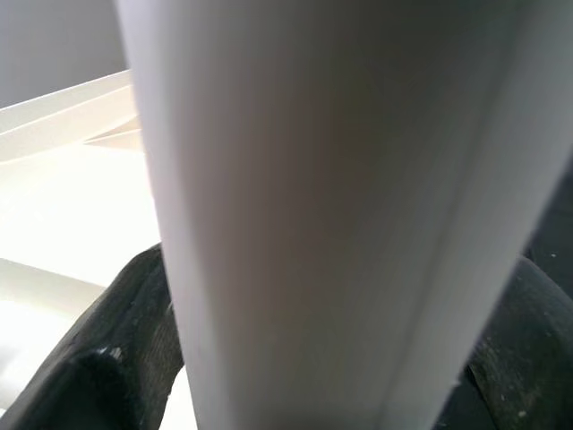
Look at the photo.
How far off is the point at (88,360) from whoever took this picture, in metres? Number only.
0.056
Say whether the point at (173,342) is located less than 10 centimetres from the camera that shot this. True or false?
True
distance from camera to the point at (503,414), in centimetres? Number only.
6.4
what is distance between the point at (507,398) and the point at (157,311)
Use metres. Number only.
0.064
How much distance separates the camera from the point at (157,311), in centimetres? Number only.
6.5
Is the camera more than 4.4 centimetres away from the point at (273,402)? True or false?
True
